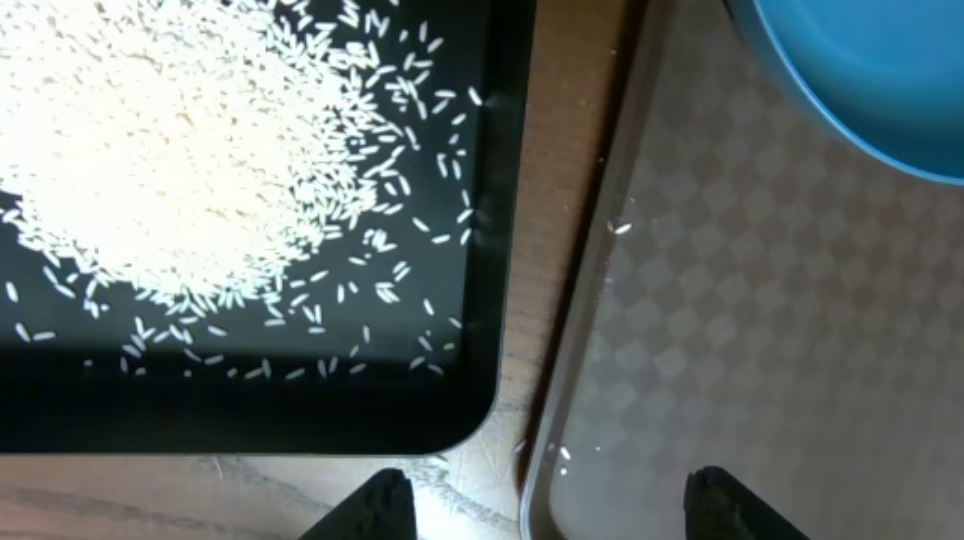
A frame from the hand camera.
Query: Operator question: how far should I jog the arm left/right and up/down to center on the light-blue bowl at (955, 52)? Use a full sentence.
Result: The gripper is lined up with the light-blue bowl once it moves 16.5 cm to the right and 5.1 cm up.
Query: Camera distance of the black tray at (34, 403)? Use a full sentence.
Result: The camera's distance to the black tray at (34, 403) comes out to 20.0 cm.
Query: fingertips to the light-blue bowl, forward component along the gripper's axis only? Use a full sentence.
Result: Moving straight along its axis, the tool tip reaches the level of the light-blue bowl after 18.6 cm.
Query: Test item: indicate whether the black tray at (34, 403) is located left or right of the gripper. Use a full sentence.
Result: Measured against the claw, the black tray at (34, 403) lies left.
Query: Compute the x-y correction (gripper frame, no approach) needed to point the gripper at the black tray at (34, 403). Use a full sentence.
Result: In gripper coordinates, pointing the fingers straight at the black tray at (34, 403) calls for a shift of 17.1 cm to the left and 5.1 cm down.
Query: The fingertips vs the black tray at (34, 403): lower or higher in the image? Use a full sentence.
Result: The fingertips are lower in the image.
